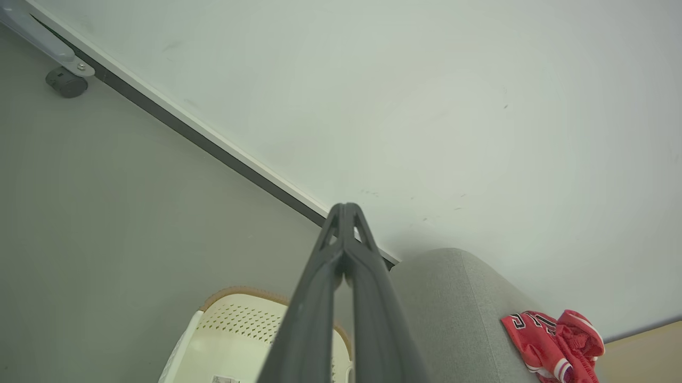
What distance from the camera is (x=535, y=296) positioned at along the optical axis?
0.960m

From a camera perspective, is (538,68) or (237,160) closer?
(538,68)

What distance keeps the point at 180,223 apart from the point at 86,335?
0.830ft

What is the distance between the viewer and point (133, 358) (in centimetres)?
38.8

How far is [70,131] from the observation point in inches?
19.78

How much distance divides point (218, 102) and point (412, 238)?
0.676m

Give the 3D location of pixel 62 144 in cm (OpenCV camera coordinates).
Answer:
(-56.2, -11.9, 48.0)

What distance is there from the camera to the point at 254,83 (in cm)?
58.4

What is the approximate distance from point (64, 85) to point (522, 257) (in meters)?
1.306

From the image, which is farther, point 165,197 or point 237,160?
point 237,160

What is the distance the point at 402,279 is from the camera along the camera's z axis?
70.4cm

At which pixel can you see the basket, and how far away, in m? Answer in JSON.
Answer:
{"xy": [235, 329], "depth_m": 0.498}

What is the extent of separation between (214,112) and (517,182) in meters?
0.800

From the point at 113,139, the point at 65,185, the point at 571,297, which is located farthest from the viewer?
the point at 571,297

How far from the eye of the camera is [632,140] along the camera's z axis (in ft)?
1.880

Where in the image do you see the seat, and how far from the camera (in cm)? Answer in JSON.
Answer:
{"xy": [453, 303], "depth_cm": 56.8}

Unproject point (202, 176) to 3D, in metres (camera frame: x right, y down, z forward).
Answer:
(-0.368, -0.071, 0.663)

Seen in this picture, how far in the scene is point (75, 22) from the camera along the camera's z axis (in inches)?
20.76

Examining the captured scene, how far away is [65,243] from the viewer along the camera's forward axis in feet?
1.326
